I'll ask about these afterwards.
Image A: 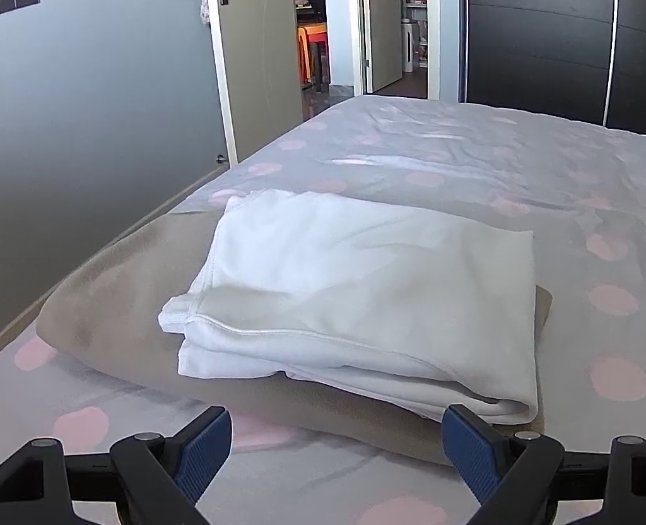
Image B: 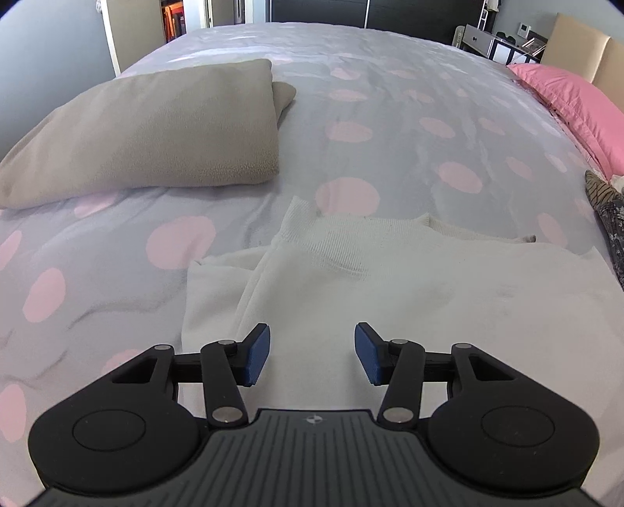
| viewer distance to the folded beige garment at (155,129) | 0.278 metres. |
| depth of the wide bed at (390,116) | 0.449 metres. |
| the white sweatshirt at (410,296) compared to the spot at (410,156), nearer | The white sweatshirt at (410,296). |
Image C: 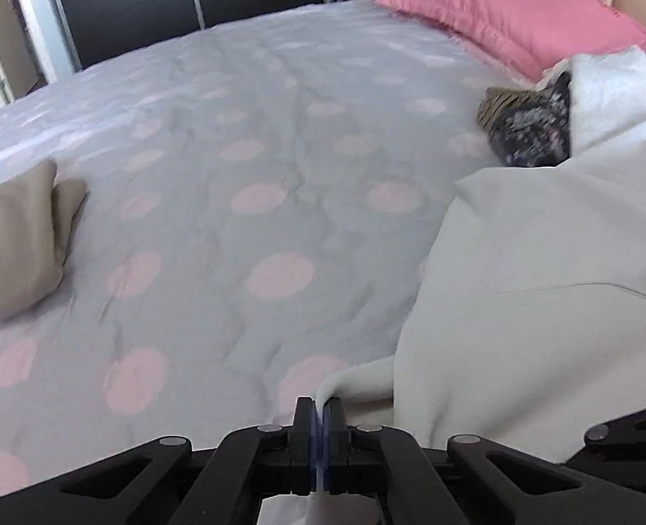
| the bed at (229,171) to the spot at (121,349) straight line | 0.316 metres. |
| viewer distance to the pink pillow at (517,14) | 0.840 metres. |
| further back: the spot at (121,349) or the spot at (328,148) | The spot at (328,148). |
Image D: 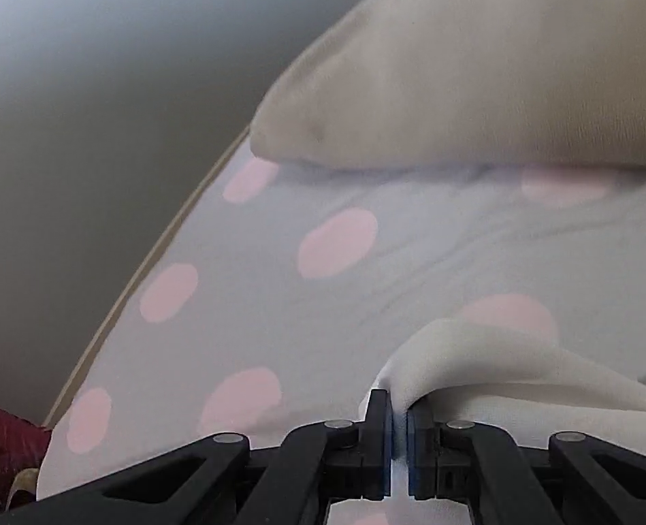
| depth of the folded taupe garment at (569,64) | 0.330 metres. |
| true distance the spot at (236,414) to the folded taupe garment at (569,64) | 0.369 metres. |
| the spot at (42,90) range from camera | 1.017 metres. |
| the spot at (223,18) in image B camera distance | 2.610 metres. |
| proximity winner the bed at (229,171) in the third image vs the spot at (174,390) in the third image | The spot at (174,390) in the third image. |
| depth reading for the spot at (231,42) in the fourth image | 1.407 metres. |
